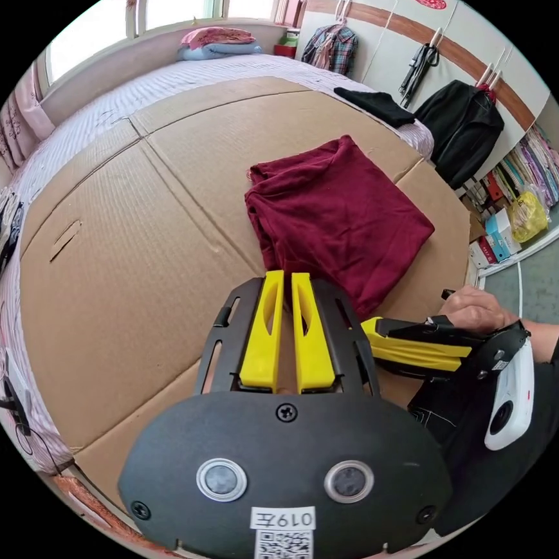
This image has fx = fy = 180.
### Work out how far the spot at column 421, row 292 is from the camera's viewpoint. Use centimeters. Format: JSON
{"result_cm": 26.7}

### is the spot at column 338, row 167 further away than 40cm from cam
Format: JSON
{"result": false}

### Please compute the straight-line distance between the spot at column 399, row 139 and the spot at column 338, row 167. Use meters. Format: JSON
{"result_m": 0.521}

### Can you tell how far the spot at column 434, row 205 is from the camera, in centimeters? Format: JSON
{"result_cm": 36.4}

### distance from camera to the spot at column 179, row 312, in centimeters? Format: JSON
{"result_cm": 21.0}

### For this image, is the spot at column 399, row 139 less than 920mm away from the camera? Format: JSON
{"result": true}

